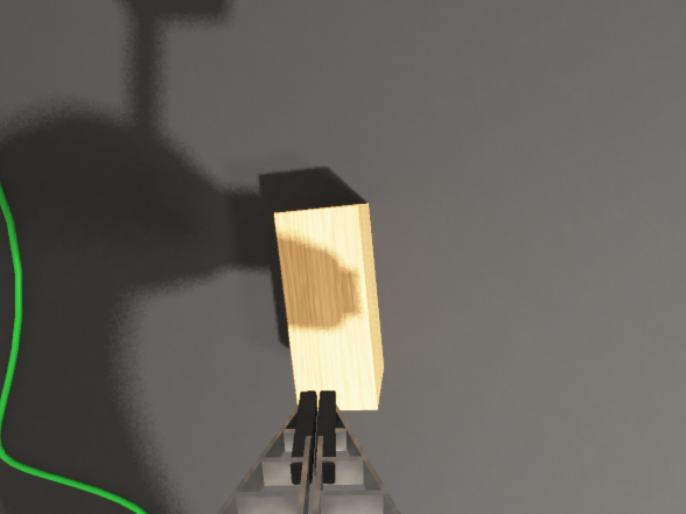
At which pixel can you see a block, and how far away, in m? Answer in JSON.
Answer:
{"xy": [331, 303], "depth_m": 0.210}

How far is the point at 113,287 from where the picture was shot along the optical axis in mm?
291

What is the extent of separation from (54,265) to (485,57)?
306 mm

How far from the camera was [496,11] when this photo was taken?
0.769ft

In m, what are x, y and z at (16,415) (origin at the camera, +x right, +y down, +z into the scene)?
(-0.242, 0.118, 0.317)

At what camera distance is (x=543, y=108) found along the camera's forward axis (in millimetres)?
237

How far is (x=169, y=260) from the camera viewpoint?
282 millimetres

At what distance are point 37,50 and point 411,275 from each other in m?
0.277

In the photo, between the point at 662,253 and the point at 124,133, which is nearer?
the point at 662,253

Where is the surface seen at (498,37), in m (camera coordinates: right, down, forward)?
(0.085, -0.119, 0.236)

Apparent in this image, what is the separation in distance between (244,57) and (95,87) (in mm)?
101

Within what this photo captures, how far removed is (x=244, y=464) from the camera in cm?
29.4

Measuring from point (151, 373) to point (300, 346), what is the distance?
14.2 centimetres

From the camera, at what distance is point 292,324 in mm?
214

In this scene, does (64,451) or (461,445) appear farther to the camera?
(64,451)

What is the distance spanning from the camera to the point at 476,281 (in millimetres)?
254

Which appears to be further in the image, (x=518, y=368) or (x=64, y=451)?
(x=64, y=451)

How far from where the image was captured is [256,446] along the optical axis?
11.44 inches
